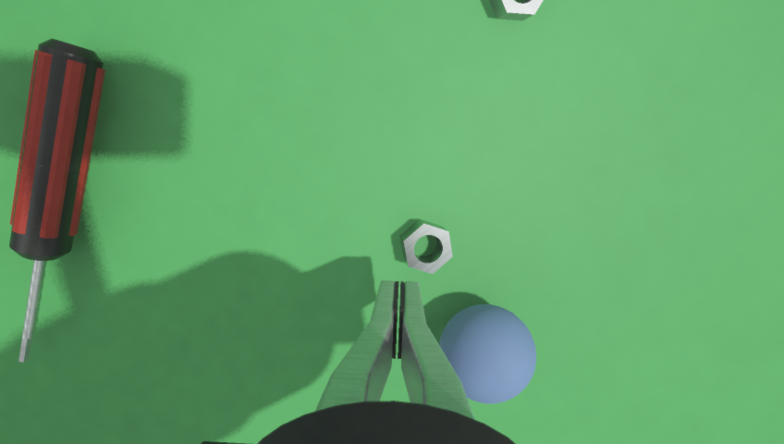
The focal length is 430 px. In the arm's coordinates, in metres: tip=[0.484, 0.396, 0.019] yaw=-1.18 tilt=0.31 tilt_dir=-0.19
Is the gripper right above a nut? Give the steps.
Nut: at (430, 259)
Going straight down, the gripper lands at: (387, 277)
Offset right in the image ≈ 0.018 m
Offset up in the image ≈ 0.010 m
Image right, in the arm's axes = (cos(yaw), sin(yaw)) = (cos(-1.18), sin(-1.18)) = (0.381, -0.925)
Image up, in the arm's axes = (-sin(yaw), cos(yaw)) = (0.925, 0.381)
Move = offset right * image right + offset up * image up = 0.018 * (0.381, -0.925) + 0.010 * (0.925, 0.381) = (0.016, -0.013) m
New position = tip + move = (0.484, 0.396) + (0.016, -0.013) = (0.500, 0.383) m
Distance to move = sqrt(0.016^2 + (-0.013)^2) = 0.021 m
Lined up (within 0.02 m)? 0.021 >= 0.02, so no
